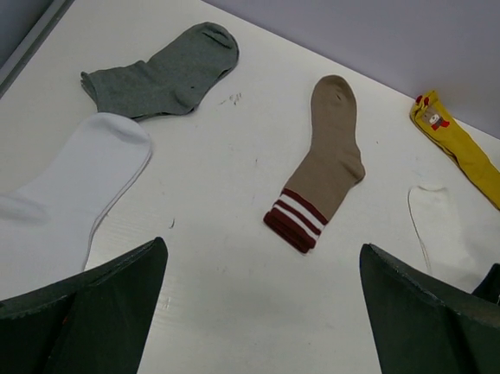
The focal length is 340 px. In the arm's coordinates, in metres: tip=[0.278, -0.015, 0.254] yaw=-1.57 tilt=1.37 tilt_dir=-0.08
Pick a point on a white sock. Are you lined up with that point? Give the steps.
White sock: at (50, 216)
Spot straight below the gripper: (184, 324)
Gap right in the picture ≈ -0.149 m
Gap up in the picture ≈ 0.095 m
Picture right, in the arm's axes = (cos(yaw), sin(yaw)) = (cos(-1.57), sin(-1.57)) = (0.001, -1.000)
Picture up, in the arm's axes = (-sin(yaw), cos(yaw)) = (1.000, 0.001)
Move = gap right × picture right + gap up × picture up = -0.149 × (0.001, -1.000) + 0.095 × (1.000, 0.001) = (0.095, 0.149) m
Goal = tip + move = (0.278, -0.015) + (0.095, 0.149) = (0.373, 0.134) m
Length of the move = √(0.095² + 0.149²) = 0.177 m
Lined up (within 0.02 m)? 0.177 ≥ 0.02, so no
